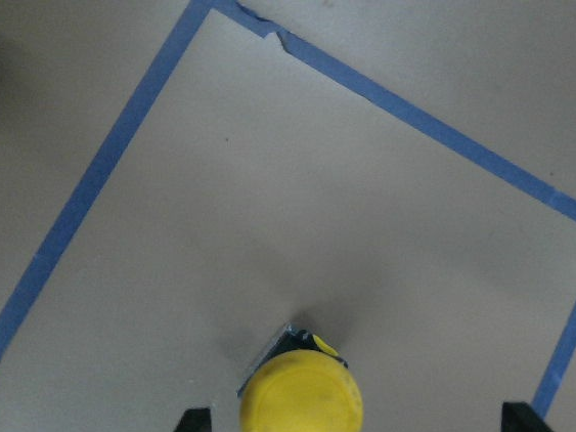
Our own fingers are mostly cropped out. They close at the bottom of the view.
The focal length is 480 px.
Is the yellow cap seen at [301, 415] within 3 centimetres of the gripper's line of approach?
Yep.
